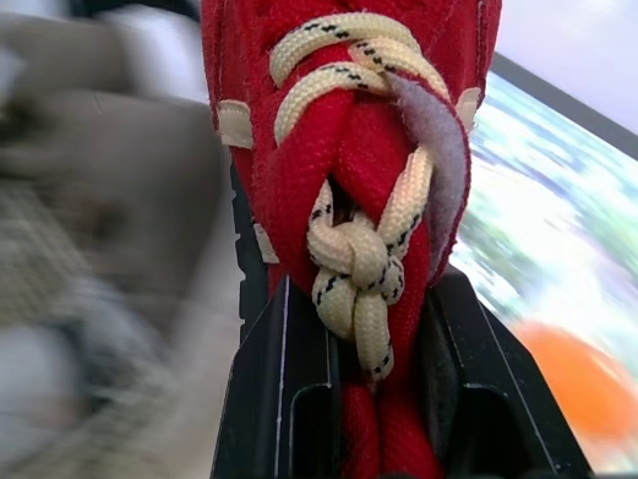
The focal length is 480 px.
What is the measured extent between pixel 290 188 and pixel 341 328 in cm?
2.0

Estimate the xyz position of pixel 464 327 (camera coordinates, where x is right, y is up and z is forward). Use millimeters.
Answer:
(20, -12, 65)

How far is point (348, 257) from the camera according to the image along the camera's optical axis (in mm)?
61

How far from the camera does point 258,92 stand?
76mm

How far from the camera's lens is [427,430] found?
65mm

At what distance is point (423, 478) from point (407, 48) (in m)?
0.058

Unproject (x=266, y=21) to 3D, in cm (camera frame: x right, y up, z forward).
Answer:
(-0.8, 3.5, 7.7)

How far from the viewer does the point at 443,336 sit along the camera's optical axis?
0.064 metres

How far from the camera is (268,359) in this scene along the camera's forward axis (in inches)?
2.40

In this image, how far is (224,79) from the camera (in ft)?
0.290

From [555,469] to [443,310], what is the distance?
0.024 meters

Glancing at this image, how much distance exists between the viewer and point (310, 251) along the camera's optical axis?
64 mm

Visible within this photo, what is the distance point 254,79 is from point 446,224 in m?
0.038

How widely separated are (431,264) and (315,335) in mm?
20

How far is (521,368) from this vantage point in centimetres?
6.2

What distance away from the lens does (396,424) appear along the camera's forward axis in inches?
2.59

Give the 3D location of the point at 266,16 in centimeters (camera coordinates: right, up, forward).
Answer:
(-0.8, 3.6, 7.8)
